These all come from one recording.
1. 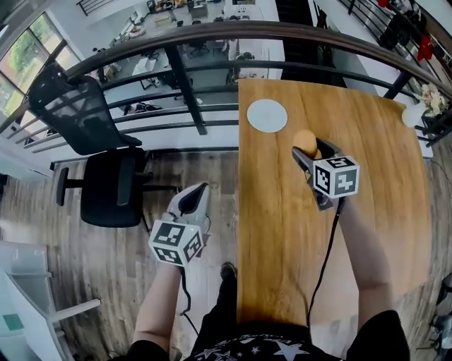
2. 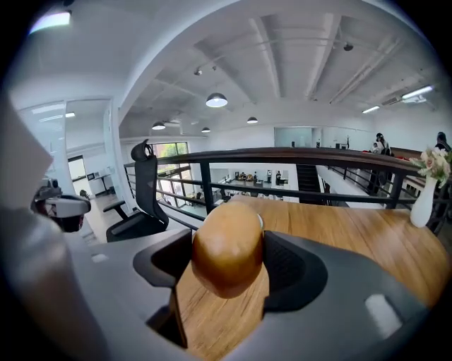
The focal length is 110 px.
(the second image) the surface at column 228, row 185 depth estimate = 68.7cm
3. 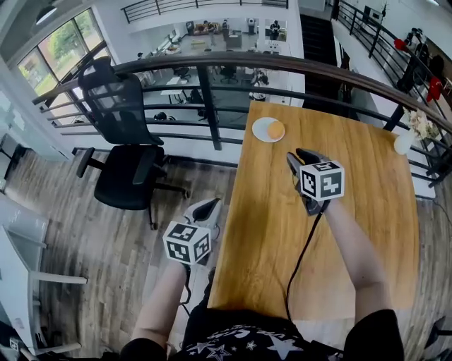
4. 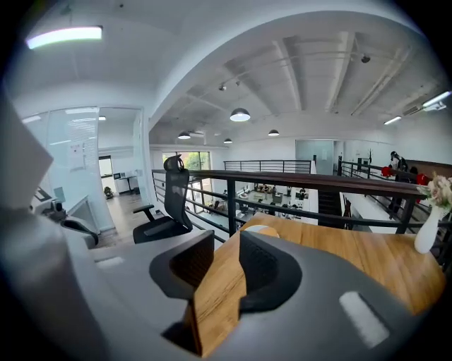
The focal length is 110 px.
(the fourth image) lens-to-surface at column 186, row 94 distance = 289.0cm
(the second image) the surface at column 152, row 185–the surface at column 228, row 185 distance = 58.6cm
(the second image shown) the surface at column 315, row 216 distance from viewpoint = 30.2cm
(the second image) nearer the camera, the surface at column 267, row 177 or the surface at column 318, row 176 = the surface at column 318, row 176
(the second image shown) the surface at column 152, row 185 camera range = 72.7cm
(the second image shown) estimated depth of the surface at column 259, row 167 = 582.0cm
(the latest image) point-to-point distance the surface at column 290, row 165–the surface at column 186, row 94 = 574.9cm
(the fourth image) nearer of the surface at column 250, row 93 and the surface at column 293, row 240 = the surface at column 293, row 240
